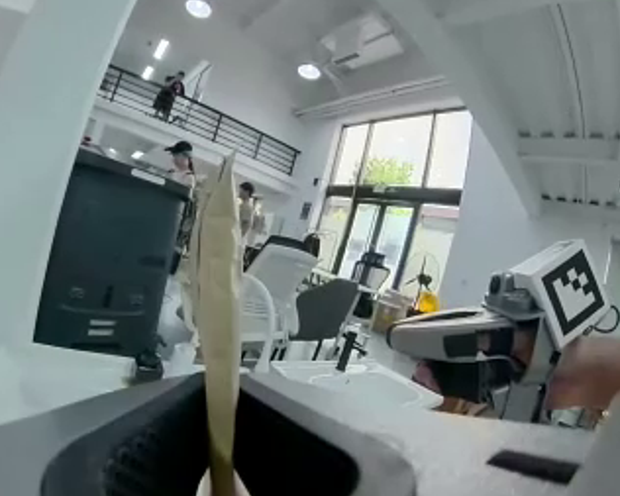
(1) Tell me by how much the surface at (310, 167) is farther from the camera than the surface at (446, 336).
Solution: 7.27m behind.
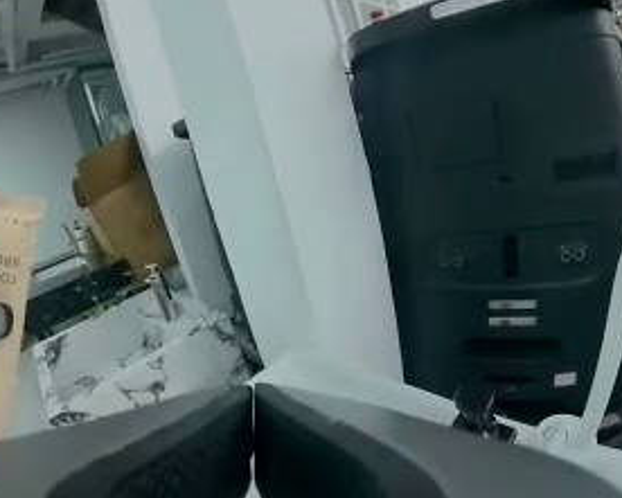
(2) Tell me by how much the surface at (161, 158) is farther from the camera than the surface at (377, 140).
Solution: 0.60m behind.
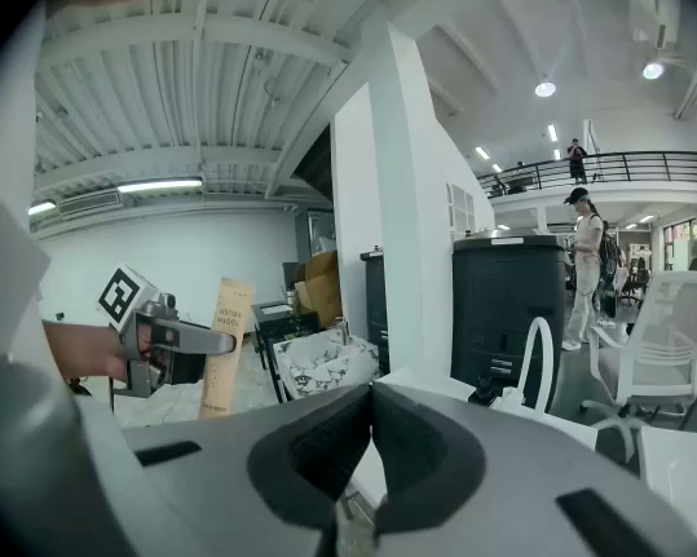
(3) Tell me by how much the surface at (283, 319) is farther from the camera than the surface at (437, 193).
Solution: 0.85m behind.
